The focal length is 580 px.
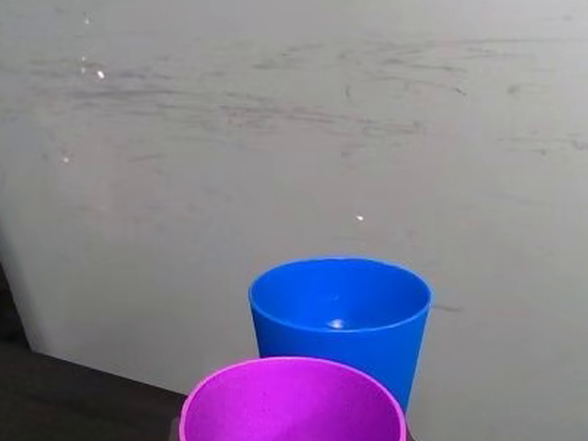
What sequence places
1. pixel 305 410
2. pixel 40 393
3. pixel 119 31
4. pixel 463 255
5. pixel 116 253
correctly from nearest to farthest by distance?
pixel 305 410
pixel 40 393
pixel 463 255
pixel 119 31
pixel 116 253

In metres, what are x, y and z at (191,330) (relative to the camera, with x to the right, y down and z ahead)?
(-0.140, 0.150, 0.776)

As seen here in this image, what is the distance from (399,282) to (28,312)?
33.52 inches

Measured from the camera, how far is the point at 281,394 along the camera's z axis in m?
0.15

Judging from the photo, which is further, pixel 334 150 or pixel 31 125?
pixel 31 125

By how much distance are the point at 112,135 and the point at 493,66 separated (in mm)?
436

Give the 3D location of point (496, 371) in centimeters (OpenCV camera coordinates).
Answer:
(21.0, 15.8, 61.5)

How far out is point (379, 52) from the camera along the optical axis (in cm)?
53.7

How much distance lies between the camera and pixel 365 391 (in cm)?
14.8

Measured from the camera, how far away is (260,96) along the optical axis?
60.0 centimetres

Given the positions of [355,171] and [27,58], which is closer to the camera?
[355,171]

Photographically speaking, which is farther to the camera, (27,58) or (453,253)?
(27,58)

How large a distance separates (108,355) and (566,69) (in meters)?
0.72

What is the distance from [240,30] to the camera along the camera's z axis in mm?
582

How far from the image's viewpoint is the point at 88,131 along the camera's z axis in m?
0.71

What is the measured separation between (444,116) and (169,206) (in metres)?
0.34

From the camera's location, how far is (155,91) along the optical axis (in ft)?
2.14

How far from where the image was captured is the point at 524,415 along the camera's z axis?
2.041 ft

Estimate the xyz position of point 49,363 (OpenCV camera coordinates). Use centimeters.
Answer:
(-20.0, 11.7, 45.4)

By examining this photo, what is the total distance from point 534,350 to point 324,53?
357 millimetres

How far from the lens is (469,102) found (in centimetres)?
52.2

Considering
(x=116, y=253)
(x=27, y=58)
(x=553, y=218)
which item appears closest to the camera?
(x=553, y=218)

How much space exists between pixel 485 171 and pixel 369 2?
0.18m
